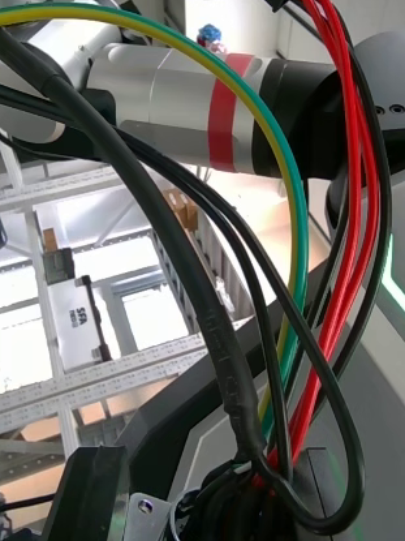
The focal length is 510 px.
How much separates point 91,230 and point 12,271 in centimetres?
55.8

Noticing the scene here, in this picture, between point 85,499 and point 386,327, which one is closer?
point 85,499

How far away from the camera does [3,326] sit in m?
3.187

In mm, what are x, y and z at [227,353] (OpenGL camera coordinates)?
(4, -14, -90)

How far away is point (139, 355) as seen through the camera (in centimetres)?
278.5

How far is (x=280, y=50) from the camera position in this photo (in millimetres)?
3342

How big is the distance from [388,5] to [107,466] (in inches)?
103.09

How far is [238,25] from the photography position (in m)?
3.000

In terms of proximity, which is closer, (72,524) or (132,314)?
(72,524)

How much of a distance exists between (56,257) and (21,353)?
62.2 centimetres

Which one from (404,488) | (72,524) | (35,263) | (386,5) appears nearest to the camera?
(72,524)

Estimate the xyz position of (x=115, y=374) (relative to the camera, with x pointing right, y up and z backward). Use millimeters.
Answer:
(-456, -543, -2736)

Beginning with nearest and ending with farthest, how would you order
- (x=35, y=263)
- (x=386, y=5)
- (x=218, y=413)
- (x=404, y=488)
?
(x=404, y=488)
(x=218, y=413)
(x=386, y=5)
(x=35, y=263)

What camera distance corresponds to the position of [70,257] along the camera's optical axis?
10.272 ft

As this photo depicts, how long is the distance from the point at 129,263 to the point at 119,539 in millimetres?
3295

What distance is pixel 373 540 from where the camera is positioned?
0.161 meters

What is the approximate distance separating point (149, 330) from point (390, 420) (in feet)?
10.225

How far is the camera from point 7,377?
122.33 inches

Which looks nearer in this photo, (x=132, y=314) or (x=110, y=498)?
(x=110, y=498)

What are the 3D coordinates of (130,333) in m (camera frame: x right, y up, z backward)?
(-0.444, -0.385, -3.229)

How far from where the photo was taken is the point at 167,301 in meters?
3.310

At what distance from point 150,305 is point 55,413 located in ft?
3.050

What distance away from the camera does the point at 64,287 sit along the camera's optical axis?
3068 mm
